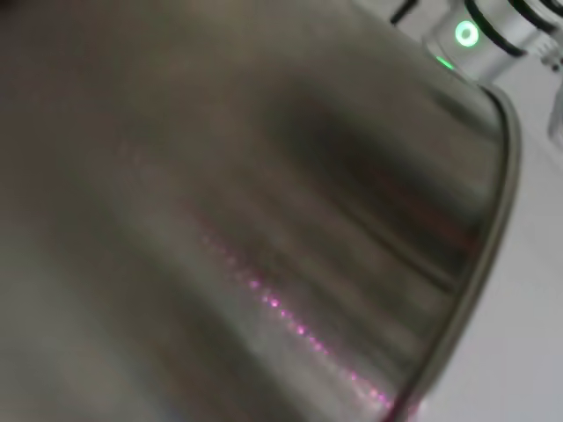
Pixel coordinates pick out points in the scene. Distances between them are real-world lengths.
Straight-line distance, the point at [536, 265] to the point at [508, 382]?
About 4.2 in.
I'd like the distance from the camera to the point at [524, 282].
About 18.9 in.
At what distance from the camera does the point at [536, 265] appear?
About 19.1 in.
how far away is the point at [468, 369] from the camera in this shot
About 18.1 in.
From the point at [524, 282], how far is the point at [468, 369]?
About 3.7 in.
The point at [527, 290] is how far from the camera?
About 18.9 in.
